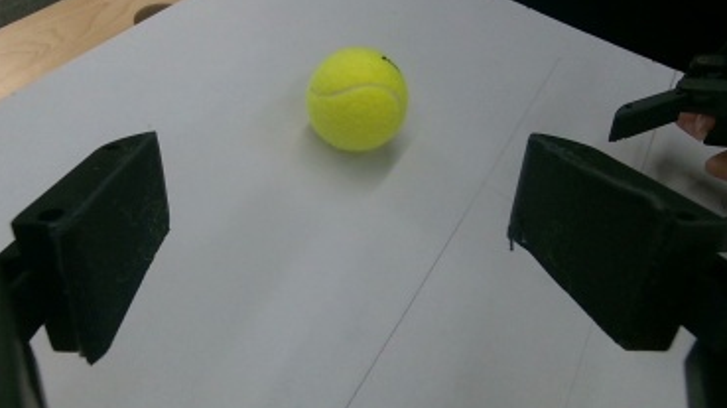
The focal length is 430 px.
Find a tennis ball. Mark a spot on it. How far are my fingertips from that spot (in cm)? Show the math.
Where the fingertips would meet: pixel (331, 174), depth ≈ 10.8 cm
Tennis ball: pixel (357, 93), depth ≈ 25.4 cm
Forward = object depth - fingertip depth = 25.4 - 10.8 = 14.6 cm
Right of the fingertips ≈ 2.2 cm
Down from the fingertips ≈ -5.5 cm
Total distance = sqrt(forward^2 + right^2 + down^2) = sqrt(14.6^2 + 2.2^2 + (-5.5)^2) = 15.8 cm
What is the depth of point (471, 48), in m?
0.390
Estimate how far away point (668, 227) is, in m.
0.063
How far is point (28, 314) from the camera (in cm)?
6.5
